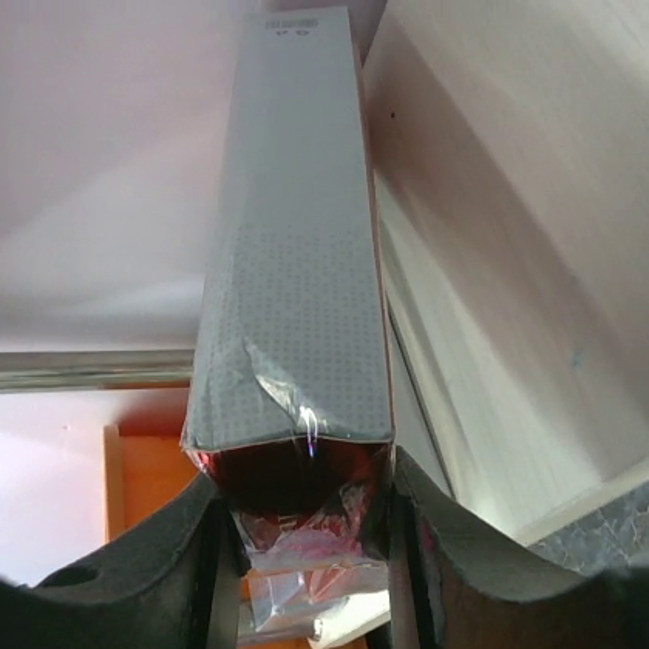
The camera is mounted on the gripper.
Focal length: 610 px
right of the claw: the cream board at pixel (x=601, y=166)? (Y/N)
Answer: Y
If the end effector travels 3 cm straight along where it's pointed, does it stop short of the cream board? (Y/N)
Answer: Y
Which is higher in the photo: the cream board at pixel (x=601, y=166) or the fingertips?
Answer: the cream board at pixel (x=601, y=166)
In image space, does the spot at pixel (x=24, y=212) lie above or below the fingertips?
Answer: above
